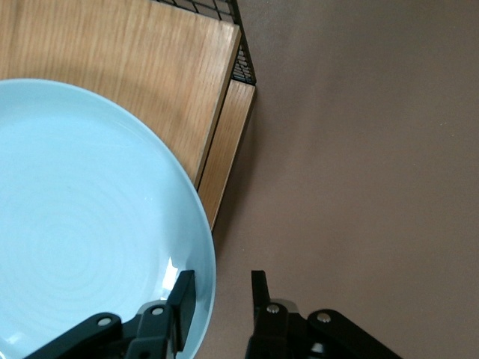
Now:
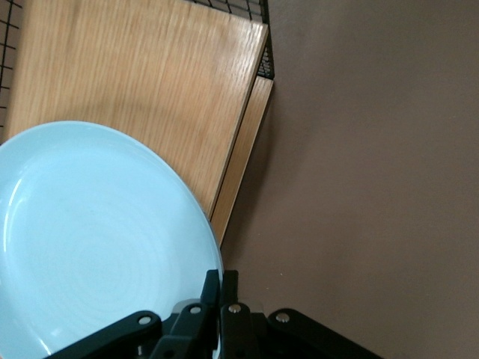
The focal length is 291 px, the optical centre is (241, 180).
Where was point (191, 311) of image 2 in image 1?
on the gripper
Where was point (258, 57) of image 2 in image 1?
[230, 60]
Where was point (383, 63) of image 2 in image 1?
[371, 67]
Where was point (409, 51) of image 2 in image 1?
[398, 54]
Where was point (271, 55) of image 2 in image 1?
[249, 59]
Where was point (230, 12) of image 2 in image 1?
[197, 11]
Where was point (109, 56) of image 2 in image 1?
[59, 62]
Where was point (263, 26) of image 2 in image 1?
[233, 27]
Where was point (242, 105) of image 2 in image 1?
[211, 117]
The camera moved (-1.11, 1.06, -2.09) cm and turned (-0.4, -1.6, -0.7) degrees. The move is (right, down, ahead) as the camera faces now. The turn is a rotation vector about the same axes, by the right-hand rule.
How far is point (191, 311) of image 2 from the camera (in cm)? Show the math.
Same point in image 1: it moves with the camera, so can't triangulate
Depth by eye ~ 11.6 cm
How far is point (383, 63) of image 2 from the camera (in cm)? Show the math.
Same point in image 1: (371, 67)
Lens distortion: small
Without the rotation = (371, 67) rotated by (0.4, 1.6, 0.7) degrees = (383, 65)
Parallax in y = 65 - 63 = 2 px, too small to triangulate
Depth by eye ~ 30.1 cm
